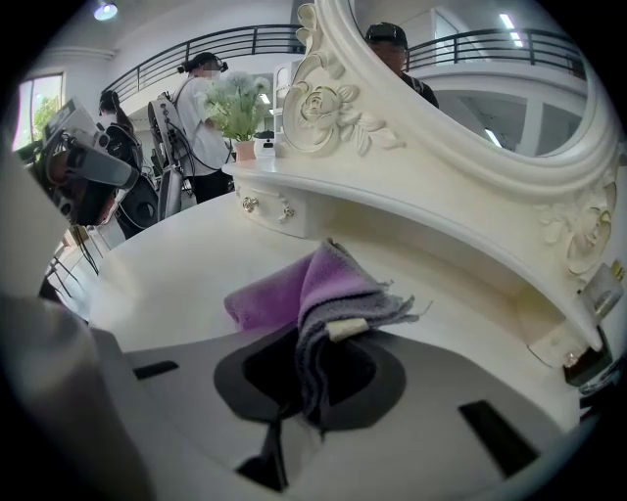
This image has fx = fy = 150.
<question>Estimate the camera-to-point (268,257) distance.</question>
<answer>Roughly 18.4cm.</answer>
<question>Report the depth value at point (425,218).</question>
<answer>Roughly 10.5cm.</answer>
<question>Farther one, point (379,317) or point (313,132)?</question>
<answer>Point (313,132).</answer>
